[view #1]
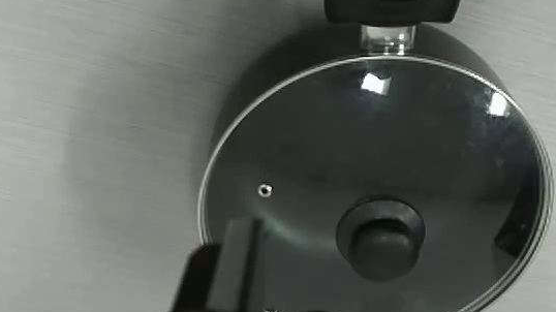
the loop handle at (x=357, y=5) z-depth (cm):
46.8
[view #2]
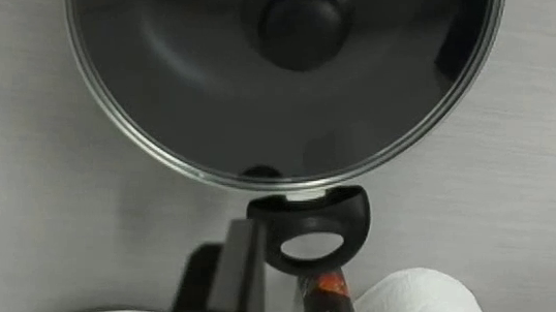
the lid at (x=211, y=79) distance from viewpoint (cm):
46.0
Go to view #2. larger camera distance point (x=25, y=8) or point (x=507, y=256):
point (x=507, y=256)
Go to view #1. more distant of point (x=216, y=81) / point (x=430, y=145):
point (x=216, y=81)
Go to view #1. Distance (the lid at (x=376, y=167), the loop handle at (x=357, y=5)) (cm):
11.4
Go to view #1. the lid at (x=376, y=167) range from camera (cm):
51.7
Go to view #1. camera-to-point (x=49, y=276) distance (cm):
71.0
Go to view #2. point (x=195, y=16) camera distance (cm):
43.7
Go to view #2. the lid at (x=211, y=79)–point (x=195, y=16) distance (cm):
4.1
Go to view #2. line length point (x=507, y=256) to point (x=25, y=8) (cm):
45.7
